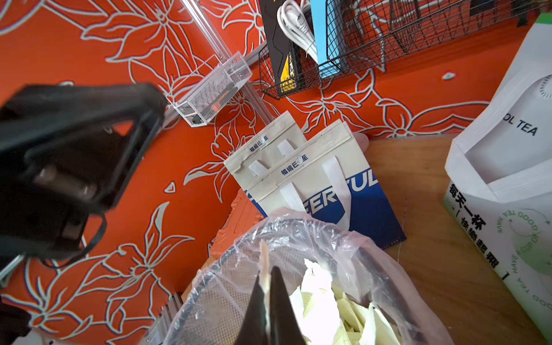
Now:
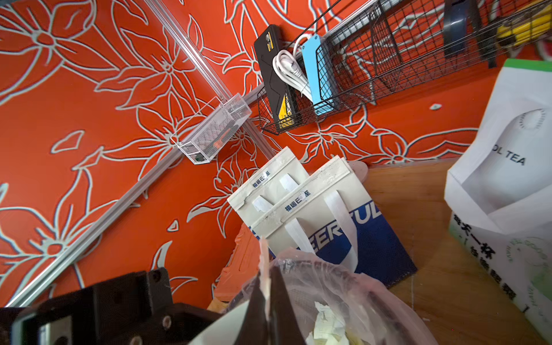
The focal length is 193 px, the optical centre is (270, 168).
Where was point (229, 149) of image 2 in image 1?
[227, 113]
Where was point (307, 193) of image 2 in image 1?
[304, 158]
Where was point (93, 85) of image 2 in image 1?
[80, 31]
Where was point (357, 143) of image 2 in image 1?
[360, 113]
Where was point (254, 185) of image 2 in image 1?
[251, 150]
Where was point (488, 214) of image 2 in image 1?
[487, 184]
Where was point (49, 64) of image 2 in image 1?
[28, 2]
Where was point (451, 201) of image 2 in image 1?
[451, 170]
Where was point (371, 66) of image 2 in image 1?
[385, 25]
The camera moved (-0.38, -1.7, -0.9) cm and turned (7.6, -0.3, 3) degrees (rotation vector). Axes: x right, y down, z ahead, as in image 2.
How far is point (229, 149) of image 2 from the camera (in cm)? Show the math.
Same point in image 1: (227, 113)
Lens distortion: small
With the camera's turn undone = (227, 113) rotated by (-7.6, 0.3, -3) degrees = (227, 142)
Parallax in y = 142 - 149 = -7 px, too small to triangulate
Estimated depth ≈ 83.7 cm
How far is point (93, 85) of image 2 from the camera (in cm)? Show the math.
Same point in image 1: (80, 31)
Lens distortion: small, but non-square pixels can throw off triangulation
Estimated depth ≈ 57.6 cm
